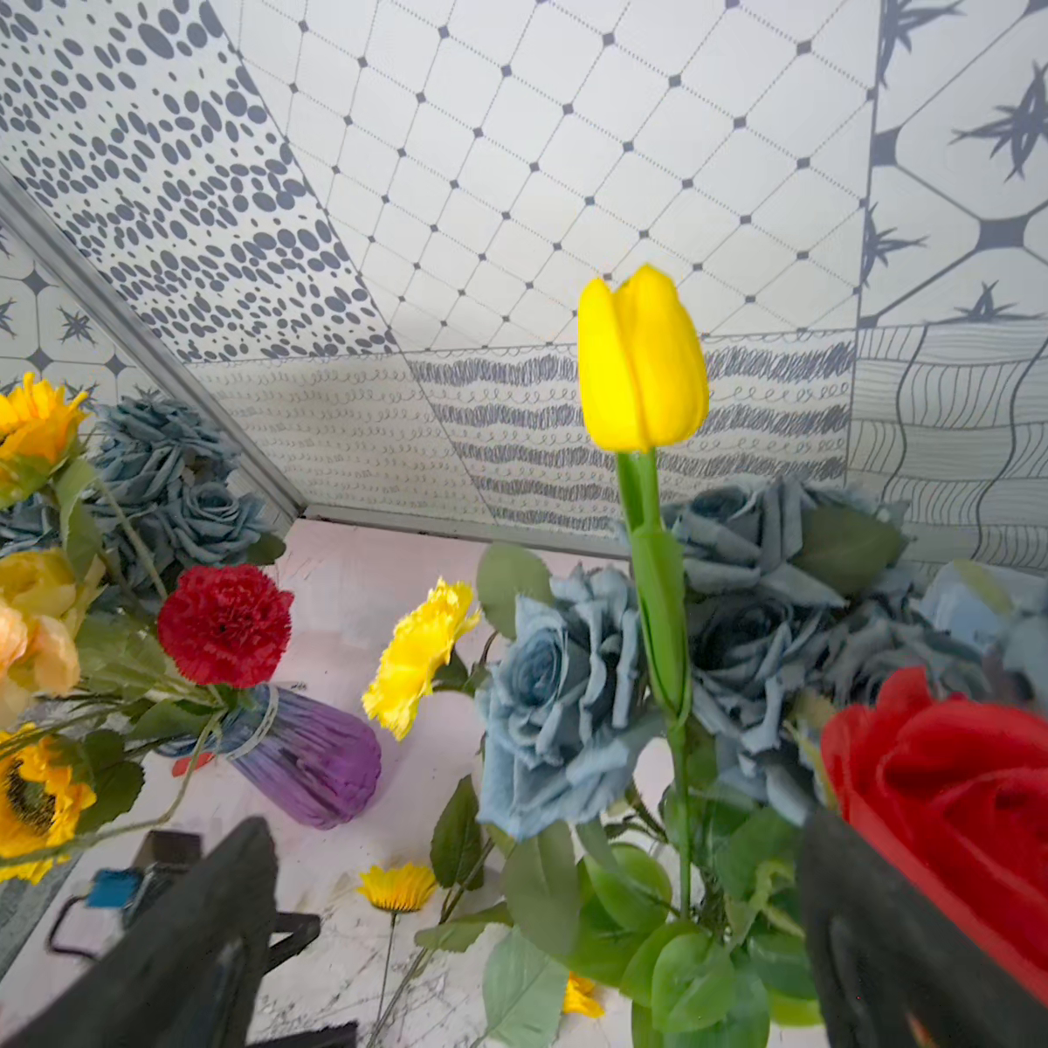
the yellow tulip at [640, 363] width, estimated:
0.03 m
closer: the yellow carnation at [417, 654] or the yellow tulip at [640, 363]:
the yellow tulip
the red rose at [994, 844] depth value:
0.11 m
